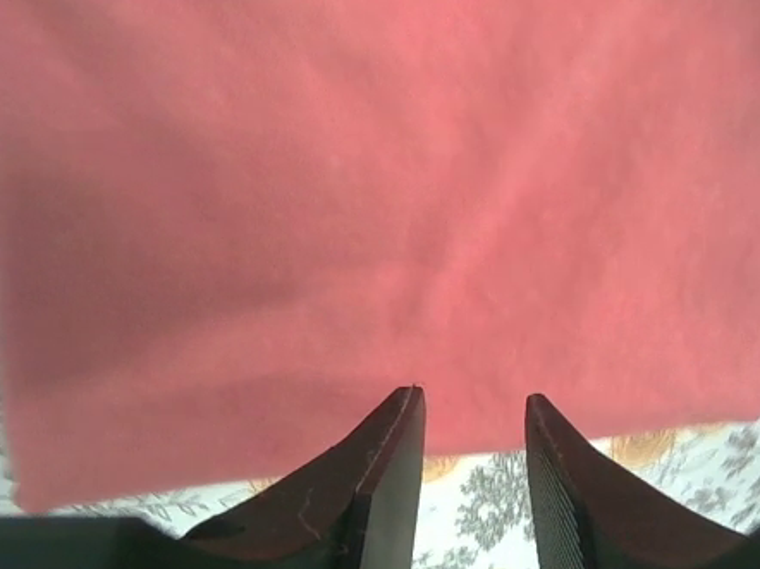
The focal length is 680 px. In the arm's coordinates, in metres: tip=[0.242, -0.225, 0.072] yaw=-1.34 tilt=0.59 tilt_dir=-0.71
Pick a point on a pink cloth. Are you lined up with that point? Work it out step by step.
Pink cloth: pixel (318, 160)
Spot straight below the gripper: (385, 309)
Error right in the image ≈ -0.014 m
Error up in the image ≈ 0.045 m
Image right, in the arm's axes = (cos(yaw), sin(yaw)) = (cos(-1.34), sin(-1.34)) = (0.229, -0.973)
Image up, in the arm's axes = (-sin(yaw), cos(yaw)) = (0.973, 0.229)
Move = error right * image right + error up * image up = -0.014 * (0.229, -0.973) + 0.045 * (0.973, 0.229) = (0.041, 0.024) m
Target = tip + move = (0.242, -0.225) + (0.041, 0.024) = (0.283, -0.201) m
Length of the move = sqrt(0.041^2 + 0.024^2) = 0.048 m
Lined up (within 0.02 m)? 0.048 >= 0.02, so no
